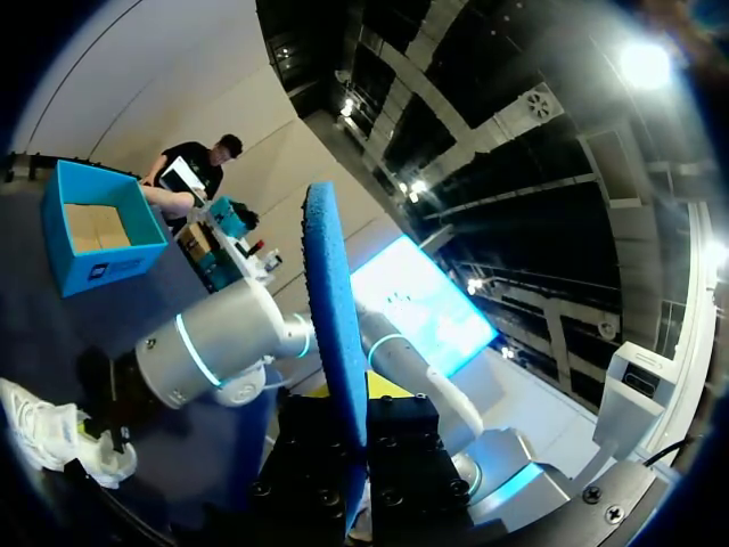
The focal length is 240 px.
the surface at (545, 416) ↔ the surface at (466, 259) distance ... 16 feet
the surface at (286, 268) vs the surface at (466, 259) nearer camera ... the surface at (286, 268)
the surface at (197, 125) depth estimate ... 5 feet
